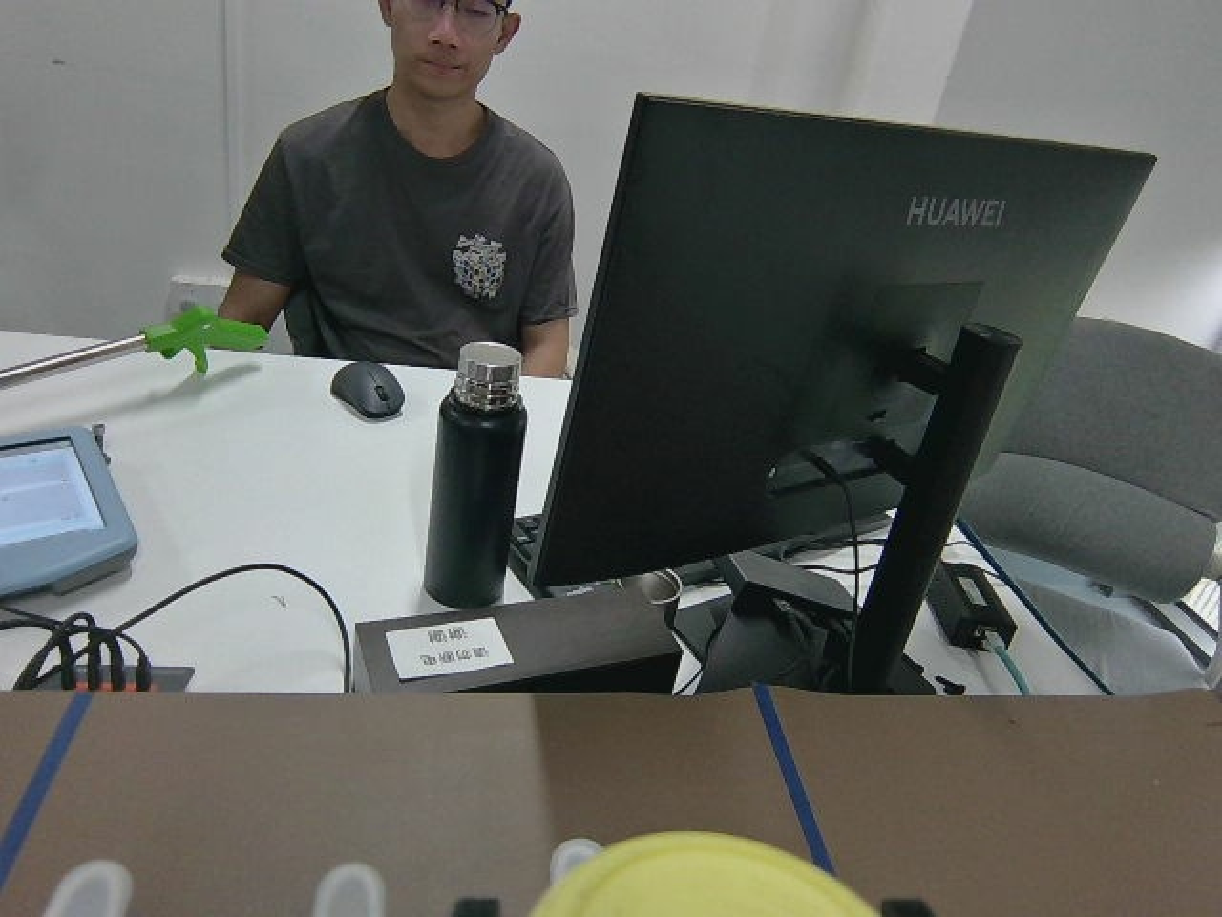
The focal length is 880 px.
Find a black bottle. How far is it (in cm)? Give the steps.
Pixel: (482, 419)
Opposite edges: (435, 470), (518, 479)
Span in pixels = √((518 - 435)² + (479 - 470)²) = 83 px
Real span ≈ 6.7 cm
Distance = focal length × real span / span in pixels = 880 × 6.7 / 83 = 71.0 cm
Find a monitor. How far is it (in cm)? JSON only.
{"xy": [799, 262], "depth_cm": 53.1}
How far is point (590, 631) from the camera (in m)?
0.66
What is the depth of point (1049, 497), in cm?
152.8
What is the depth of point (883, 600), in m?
0.66
